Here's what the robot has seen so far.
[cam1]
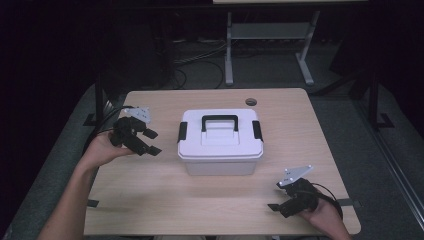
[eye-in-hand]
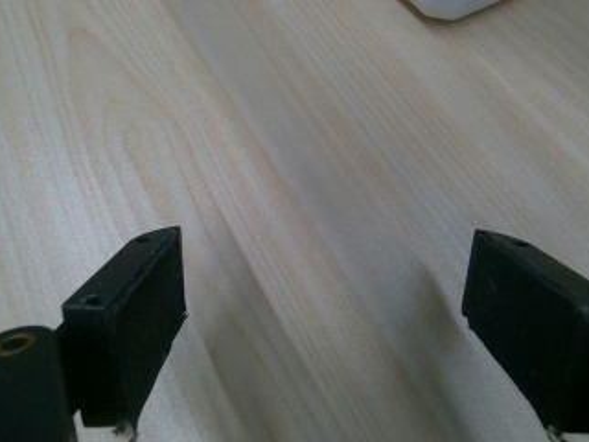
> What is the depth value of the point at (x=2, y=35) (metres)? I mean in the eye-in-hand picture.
0.148 metres
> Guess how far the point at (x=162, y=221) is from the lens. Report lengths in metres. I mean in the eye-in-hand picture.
0.124 metres
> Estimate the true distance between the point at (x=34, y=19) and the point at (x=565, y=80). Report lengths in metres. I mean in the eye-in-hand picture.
0.196 metres
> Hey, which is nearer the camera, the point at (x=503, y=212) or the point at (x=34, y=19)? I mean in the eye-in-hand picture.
the point at (x=503, y=212)
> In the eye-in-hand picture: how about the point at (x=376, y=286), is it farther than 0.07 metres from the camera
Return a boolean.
true
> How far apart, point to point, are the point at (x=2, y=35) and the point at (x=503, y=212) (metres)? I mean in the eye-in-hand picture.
0.189 metres
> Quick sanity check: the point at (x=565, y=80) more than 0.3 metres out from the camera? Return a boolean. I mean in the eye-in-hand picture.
false
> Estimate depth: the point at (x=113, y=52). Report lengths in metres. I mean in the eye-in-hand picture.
0.145 metres
